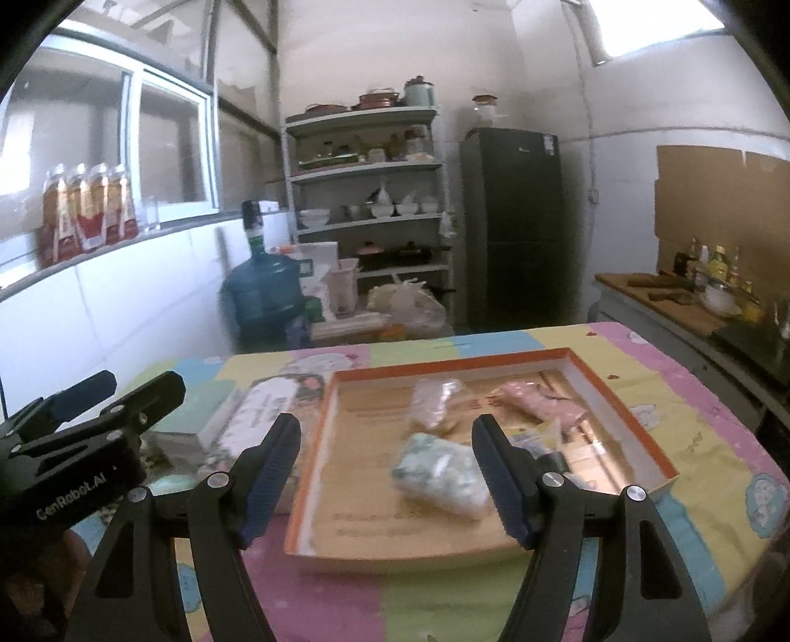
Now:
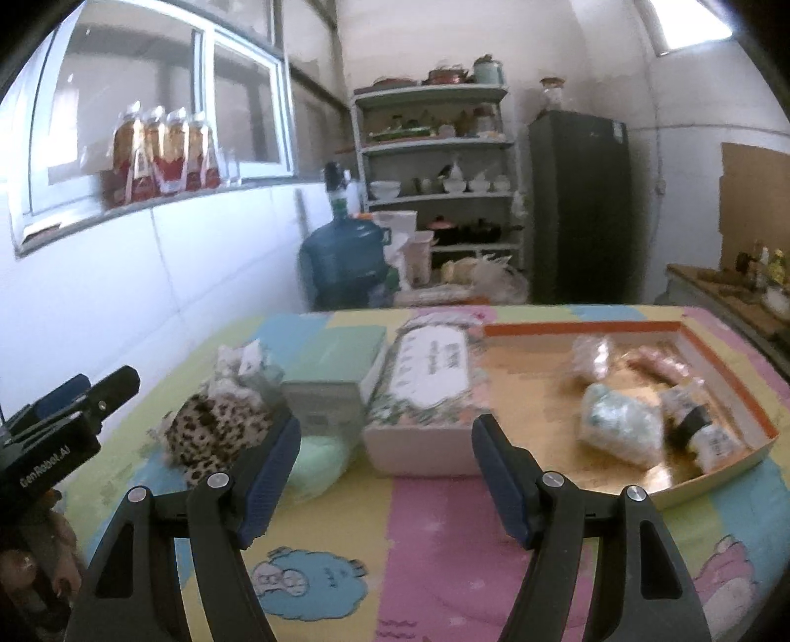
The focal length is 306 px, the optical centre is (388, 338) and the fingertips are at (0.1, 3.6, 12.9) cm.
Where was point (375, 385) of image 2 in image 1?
[217, 433]
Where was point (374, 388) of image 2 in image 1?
[215, 436]
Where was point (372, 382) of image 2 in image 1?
[214, 432]
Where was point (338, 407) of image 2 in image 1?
[191, 451]
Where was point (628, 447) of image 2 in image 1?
[440, 500]
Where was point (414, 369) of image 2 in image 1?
[243, 422]
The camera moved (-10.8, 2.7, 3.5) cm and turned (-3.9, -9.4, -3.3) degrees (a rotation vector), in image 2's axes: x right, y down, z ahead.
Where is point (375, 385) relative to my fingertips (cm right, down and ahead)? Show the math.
In image 1: (217, 433)
Lens distortion: too large to triangulate
Estimated depth ≈ 22.7 cm
Right of the camera = (x - centre x) · depth / focal length = (375 - 388) · 22.7 / 306 = -1.0 cm
Down from the camera = (y - centre y) · depth / focal length = (385 - 338) · 22.7 / 306 = 3.5 cm
Offset = (right, down, depth) - fingertips = (-1.0, 3.5, 22.7) - (0.1, 3.6, 12.9) = (-1.1, -0.1, 9.8) cm
Would closing now pinch that exact spot? no
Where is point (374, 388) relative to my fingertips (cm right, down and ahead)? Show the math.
In image 1: (215, 436)
Lens distortion: too large to triangulate
Estimated depth ≈ 22.5 cm
Right of the camera = (x - centre x) · depth / focal length = (374 - 388) · 22.5 / 306 = -1.0 cm
Down from the camera = (y - centre y) · depth / focal length = (388 - 338) · 22.5 / 306 = 3.7 cm
Offset = (right, down, depth) - fingertips = (-1.0, 3.7, 22.5) - (0.1, 3.6, 12.9) = (-1.1, 0.1, 9.6) cm
Would closing now pinch that exact spot? no
